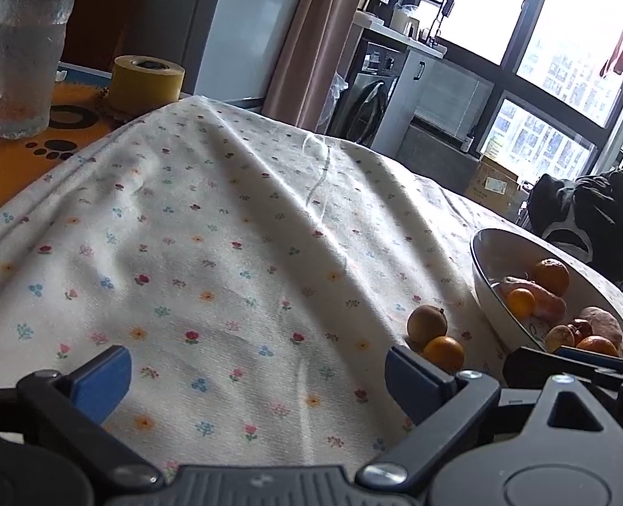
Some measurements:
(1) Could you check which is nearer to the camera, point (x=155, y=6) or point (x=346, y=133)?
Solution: point (x=155, y=6)
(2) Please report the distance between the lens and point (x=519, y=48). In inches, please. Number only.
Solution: 90
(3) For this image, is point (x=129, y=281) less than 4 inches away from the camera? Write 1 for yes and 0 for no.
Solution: 0
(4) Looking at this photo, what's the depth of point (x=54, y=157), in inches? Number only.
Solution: 11
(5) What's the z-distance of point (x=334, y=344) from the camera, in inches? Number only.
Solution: 9
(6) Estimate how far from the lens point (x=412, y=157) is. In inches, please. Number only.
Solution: 110
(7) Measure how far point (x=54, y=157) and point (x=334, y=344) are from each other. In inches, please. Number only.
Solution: 10
